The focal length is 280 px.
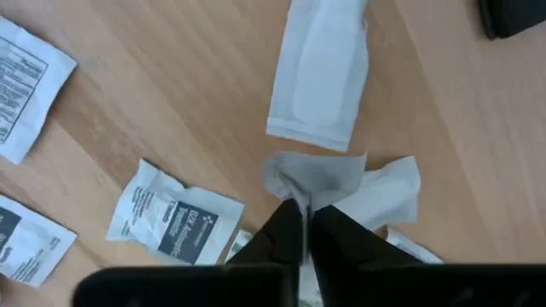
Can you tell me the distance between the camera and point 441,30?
98 millimetres

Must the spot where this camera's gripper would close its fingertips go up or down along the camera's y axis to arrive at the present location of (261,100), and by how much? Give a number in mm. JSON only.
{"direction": "up", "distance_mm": 41}

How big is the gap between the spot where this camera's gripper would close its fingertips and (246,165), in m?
0.030

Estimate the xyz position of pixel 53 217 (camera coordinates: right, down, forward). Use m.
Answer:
(-0.111, 0.031, 0.136)

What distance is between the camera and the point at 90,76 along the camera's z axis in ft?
0.352

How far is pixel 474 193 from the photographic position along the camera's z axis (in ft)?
0.410

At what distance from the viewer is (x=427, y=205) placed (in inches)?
5.05

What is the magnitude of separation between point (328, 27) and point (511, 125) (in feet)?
0.280

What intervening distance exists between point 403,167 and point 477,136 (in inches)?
1.24

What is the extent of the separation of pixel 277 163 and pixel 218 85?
0.132 feet

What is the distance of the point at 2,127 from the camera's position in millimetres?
115

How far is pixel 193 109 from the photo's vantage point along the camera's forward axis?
4.41 inches

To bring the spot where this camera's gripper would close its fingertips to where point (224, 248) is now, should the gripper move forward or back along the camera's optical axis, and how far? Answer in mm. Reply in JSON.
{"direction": "forward", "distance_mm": 30}

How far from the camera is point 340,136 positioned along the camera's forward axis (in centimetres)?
11.5

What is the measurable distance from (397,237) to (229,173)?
87mm

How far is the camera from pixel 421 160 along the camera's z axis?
119 mm

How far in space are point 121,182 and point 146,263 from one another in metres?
0.051

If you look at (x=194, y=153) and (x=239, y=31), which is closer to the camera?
(x=239, y=31)

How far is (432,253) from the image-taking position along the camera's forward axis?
14.0cm

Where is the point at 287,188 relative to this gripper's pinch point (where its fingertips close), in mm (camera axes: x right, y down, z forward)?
(-5, -5, 13)

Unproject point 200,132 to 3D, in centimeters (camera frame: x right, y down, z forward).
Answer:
(-3.1, -1.0, 11.6)

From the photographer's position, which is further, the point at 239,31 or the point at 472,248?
the point at 472,248

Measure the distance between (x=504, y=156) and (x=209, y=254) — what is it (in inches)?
5.63

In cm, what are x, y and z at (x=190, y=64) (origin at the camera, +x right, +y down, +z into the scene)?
(-3.2, -3.5, 10.5)
